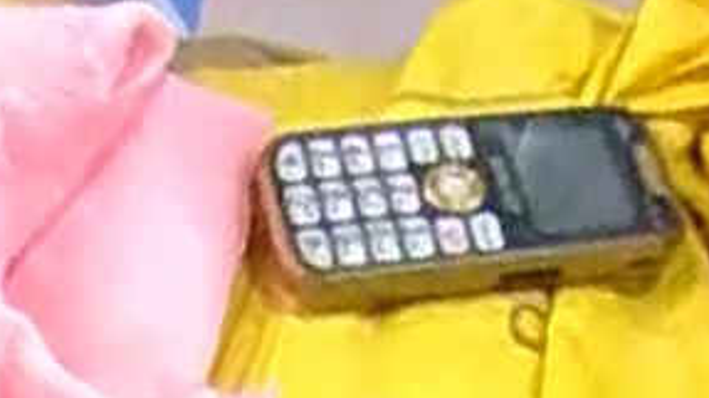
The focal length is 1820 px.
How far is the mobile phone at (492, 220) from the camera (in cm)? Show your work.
Opposite edges: (259, 231), (667, 180)
True size parallel to the image plane ~ 12.4 cm
Size in the image = sqrt((667 - 259)**2 + (231 - 180)**2) = 411 px
Distance = focal length * true size / size in the image = 1820 * 12.4 / 411 = 54.9 cm
